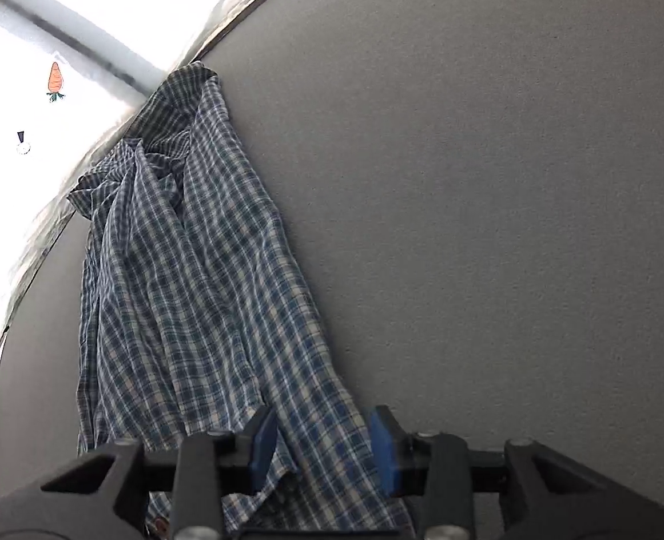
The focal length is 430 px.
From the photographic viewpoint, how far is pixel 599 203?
15.9 centimetres

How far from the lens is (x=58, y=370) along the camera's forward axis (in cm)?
45.4

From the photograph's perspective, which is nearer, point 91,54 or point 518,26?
point 518,26

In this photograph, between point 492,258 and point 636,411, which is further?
point 492,258

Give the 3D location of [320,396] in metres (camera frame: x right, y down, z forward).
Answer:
(-0.005, 0.056, 0.185)

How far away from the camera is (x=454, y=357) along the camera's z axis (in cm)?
17.3

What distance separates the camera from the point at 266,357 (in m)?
0.216

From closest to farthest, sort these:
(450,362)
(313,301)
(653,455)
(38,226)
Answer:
(653,455)
(450,362)
(313,301)
(38,226)

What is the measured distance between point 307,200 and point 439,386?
0.498 ft

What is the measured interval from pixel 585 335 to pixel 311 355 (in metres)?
0.122

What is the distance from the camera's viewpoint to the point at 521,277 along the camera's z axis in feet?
0.555

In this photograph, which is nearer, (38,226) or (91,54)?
(91,54)

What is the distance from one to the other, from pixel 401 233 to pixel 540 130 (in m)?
0.092

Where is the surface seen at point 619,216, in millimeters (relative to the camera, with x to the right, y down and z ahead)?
(121, -25, 151)

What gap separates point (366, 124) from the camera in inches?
10.66

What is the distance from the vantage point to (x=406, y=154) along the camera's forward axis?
23.9 cm

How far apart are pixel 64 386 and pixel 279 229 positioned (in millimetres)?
368

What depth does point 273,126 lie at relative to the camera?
0.342 metres

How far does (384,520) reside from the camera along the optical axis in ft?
0.441

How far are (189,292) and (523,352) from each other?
0.661ft

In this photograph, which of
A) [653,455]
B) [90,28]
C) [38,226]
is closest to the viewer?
[653,455]

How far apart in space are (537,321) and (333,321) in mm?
104

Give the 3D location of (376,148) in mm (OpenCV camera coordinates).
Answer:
(27, -75, 256)
